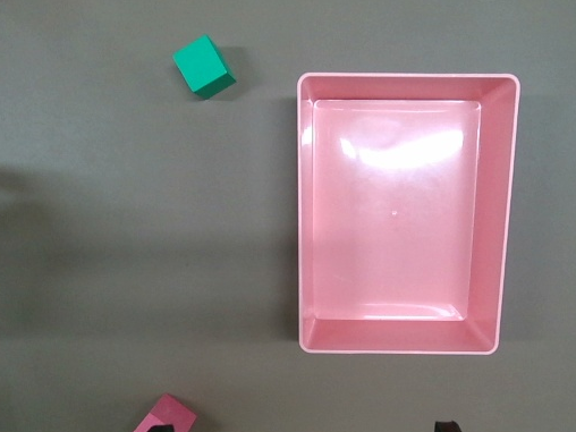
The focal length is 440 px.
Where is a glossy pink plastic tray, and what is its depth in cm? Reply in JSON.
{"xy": [406, 154], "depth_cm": 58.0}
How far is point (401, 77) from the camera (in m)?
0.483
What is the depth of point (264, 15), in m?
0.548
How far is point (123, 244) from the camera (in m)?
0.614
